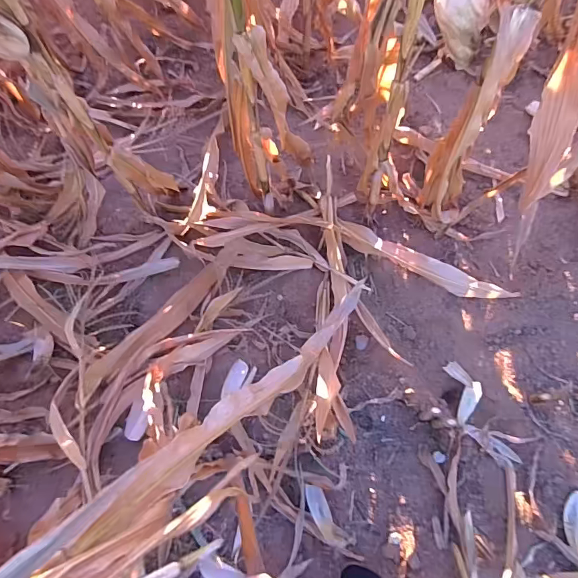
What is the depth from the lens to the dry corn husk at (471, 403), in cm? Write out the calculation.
Edges: (479, 382), (458, 424)
Actual span parallel to the image plane ≈ 13.0 cm
Span in the image = √((479 − 458)² + (424 − 382)²) = 47 px
Focal length ≈ 410 px
Depth = focal length × actual span / span in the image = 410 × 13.0 / 47 = 113.4 cm
